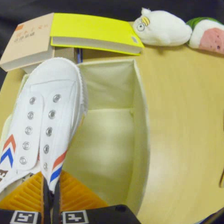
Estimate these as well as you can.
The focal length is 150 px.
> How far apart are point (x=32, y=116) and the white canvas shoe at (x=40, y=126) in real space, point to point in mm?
15 mm
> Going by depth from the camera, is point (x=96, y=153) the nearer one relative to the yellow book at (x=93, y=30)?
yes
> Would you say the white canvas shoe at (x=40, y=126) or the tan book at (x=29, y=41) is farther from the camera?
the tan book
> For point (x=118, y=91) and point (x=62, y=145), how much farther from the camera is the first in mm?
175 mm
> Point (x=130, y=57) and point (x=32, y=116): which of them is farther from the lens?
point (x=130, y=57)
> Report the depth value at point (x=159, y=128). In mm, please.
334 mm
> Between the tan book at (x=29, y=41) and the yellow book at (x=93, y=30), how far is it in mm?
190 mm
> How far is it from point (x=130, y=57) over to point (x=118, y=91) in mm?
214 mm
